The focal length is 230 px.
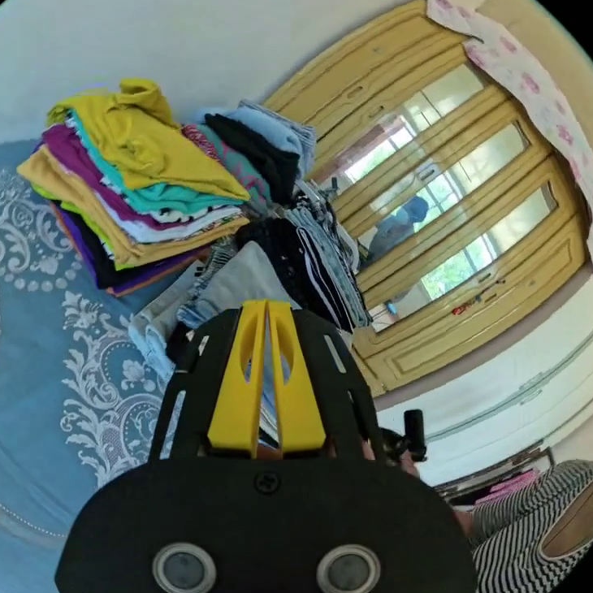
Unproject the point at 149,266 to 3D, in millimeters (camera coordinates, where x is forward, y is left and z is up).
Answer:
(420, 309, 68)

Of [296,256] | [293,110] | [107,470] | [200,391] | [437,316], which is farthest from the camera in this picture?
[437,316]

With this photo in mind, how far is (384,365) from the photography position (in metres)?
1.780

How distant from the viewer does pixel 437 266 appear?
1.391 m

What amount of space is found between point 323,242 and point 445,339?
4.686 ft

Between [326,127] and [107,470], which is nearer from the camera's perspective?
[107,470]

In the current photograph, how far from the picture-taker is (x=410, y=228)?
4.464 ft

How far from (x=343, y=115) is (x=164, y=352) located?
1457 millimetres

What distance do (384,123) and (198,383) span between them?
1.595 m

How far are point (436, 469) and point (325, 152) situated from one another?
3.482 meters

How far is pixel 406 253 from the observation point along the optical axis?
1402 mm

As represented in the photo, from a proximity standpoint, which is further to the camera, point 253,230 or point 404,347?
point 404,347

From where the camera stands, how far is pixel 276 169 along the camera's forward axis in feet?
2.682

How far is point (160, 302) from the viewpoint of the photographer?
42.4 centimetres

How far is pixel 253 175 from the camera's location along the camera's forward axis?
81.6cm

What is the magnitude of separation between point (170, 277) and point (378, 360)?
1693mm

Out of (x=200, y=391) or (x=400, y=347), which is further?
(x=400, y=347)

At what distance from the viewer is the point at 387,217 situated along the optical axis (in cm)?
136.3

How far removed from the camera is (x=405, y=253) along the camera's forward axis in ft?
4.608

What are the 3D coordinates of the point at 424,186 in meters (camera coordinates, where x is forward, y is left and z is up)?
(1.224, -0.807, 0.682)

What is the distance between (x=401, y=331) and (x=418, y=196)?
94.2cm

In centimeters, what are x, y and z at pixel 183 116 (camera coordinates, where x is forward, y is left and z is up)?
(67.6, 42.3, 73.4)

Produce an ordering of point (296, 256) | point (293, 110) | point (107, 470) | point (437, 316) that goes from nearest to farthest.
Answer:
point (107, 470) → point (296, 256) → point (293, 110) → point (437, 316)
